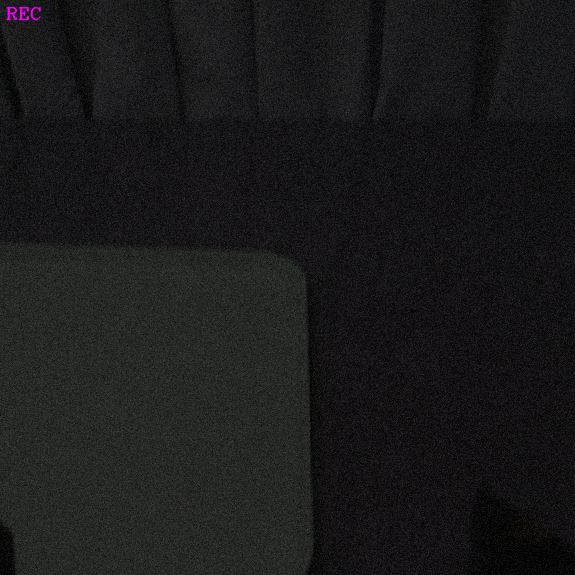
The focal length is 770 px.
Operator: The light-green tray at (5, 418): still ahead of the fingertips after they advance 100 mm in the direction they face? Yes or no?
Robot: yes
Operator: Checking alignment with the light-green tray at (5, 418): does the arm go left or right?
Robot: left
